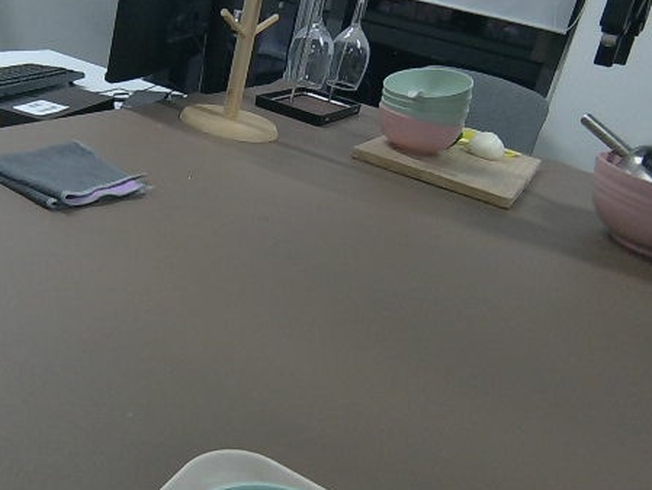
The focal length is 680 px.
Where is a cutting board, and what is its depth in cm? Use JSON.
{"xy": [495, 182], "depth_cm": 98.0}
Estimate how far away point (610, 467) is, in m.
0.429
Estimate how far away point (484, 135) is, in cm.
111.8
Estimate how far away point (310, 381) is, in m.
0.450
